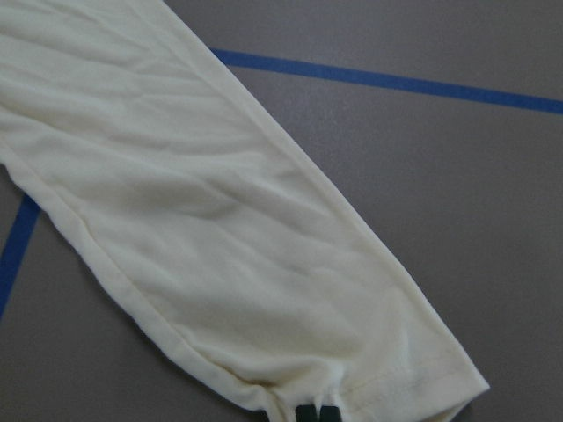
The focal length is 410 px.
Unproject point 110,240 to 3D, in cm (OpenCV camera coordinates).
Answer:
(-8.1, 1.4, 19.1)

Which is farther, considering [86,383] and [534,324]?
[534,324]

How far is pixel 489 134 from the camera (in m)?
0.236

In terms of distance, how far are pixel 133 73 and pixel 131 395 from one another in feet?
0.544

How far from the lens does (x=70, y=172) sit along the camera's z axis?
0.662 ft

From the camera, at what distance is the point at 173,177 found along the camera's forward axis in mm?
206

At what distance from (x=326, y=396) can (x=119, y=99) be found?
181 mm

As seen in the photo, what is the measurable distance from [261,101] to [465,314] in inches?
6.04

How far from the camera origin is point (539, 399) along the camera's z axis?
0.603 ft

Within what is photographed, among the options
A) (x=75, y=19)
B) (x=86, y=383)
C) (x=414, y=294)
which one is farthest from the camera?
(x=75, y=19)

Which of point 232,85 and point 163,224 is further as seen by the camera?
point 232,85

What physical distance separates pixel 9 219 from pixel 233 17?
0.553 ft

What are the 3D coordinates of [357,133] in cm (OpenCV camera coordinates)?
(4.2, -4.3, 22.8)

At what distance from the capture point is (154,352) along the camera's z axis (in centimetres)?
17.6

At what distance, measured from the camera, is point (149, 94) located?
224mm

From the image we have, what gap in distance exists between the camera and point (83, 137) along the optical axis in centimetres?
21.0

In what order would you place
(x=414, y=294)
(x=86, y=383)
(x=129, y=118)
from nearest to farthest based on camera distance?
(x=86, y=383) < (x=414, y=294) < (x=129, y=118)

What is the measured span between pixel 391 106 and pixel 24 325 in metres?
0.215

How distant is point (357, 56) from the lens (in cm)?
24.8

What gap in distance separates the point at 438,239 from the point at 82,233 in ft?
0.574

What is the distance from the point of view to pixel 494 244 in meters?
0.210

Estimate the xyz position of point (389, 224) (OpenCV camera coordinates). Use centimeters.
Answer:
(5.5, 0.8, 20.9)

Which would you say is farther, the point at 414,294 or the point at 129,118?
the point at 129,118
